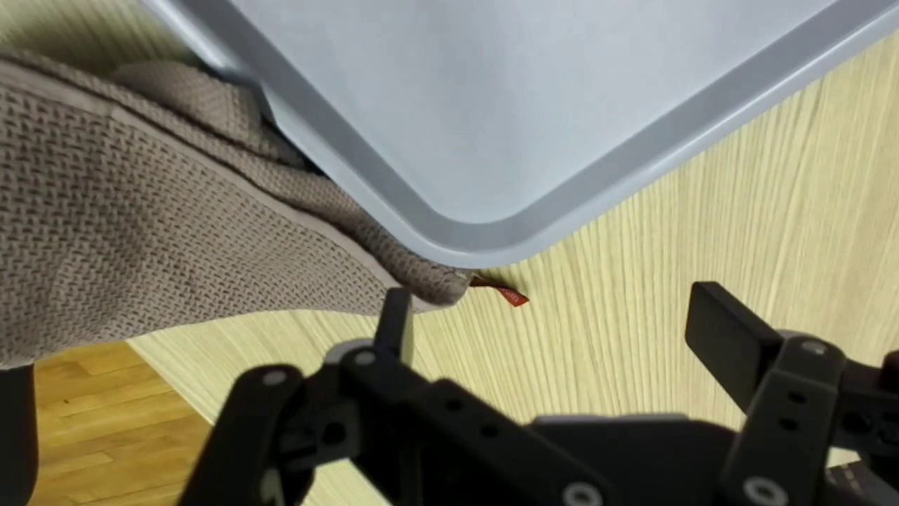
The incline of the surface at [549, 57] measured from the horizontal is 0 deg.
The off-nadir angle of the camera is 38 deg.
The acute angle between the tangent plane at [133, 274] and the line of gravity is 46 deg.
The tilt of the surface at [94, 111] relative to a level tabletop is 21 deg.
